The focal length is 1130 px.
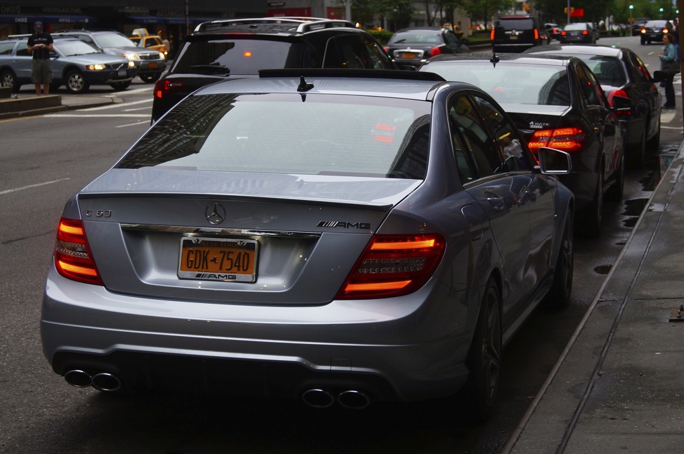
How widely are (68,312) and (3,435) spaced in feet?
2.53

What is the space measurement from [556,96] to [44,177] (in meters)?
6.90

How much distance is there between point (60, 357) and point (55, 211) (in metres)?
6.83

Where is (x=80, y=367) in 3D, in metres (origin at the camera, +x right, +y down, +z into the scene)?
(-1.05, 0.57, 4.59)

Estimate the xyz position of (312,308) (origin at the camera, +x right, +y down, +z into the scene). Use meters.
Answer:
(-0.11, 0.31, 4.30)

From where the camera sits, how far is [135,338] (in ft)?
14.5

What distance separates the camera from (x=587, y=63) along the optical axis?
48.4 ft

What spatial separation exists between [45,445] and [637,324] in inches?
133

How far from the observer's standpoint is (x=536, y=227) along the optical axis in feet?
20.1

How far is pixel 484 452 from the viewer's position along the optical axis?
15.5 ft

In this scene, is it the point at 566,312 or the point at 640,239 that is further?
the point at 640,239

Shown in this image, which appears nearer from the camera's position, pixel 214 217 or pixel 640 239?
pixel 214 217

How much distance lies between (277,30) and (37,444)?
8656 mm

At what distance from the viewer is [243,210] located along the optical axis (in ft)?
14.4

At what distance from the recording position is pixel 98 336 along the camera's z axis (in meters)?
4.50

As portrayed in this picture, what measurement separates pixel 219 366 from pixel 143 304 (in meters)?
0.41

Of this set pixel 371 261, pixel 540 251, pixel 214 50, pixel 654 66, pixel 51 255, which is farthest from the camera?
pixel 654 66

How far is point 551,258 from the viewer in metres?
6.62

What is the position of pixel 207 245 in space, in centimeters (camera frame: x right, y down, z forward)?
(-53, 7, 443)

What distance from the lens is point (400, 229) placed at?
434 centimetres

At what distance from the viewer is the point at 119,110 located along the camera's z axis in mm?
26801

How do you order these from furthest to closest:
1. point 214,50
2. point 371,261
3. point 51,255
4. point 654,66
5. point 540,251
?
point 654,66 > point 214,50 > point 51,255 > point 540,251 > point 371,261

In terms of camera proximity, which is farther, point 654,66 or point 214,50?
point 654,66
